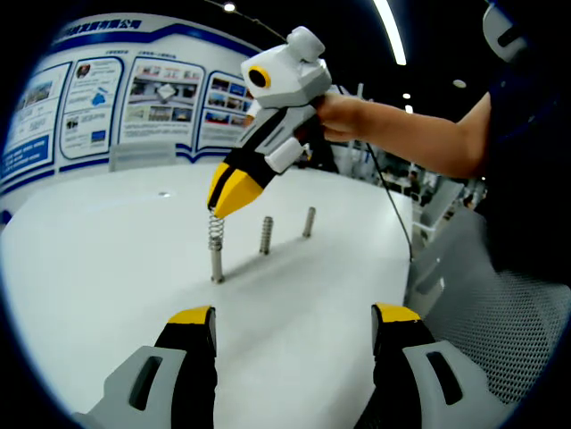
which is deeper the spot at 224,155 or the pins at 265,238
the spot at 224,155

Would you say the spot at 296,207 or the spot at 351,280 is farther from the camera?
the spot at 296,207

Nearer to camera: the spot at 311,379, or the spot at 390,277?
the spot at 311,379

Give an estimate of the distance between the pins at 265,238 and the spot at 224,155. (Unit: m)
around 2.477 meters

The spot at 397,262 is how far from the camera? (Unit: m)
around 0.330 meters

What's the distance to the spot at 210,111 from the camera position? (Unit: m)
around 1.950 meters

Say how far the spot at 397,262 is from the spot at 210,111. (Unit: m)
around 2.492 meters

